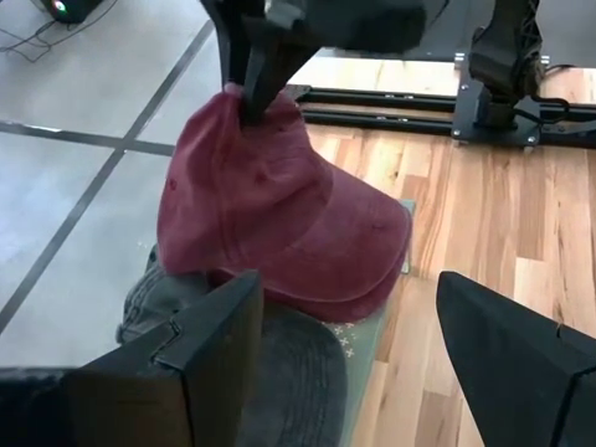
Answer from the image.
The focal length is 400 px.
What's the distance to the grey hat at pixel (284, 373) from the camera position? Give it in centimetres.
30 cm
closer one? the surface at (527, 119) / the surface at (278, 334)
The surface at (278, 334)
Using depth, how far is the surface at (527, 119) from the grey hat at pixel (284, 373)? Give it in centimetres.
54 cm
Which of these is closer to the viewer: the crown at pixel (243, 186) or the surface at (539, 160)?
The crown at pixel (243, 186)
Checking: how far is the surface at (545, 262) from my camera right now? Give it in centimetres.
50 cm
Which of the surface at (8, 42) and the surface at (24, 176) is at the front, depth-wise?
The surface at (24, 176)
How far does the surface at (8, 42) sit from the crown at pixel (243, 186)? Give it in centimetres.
368 cm
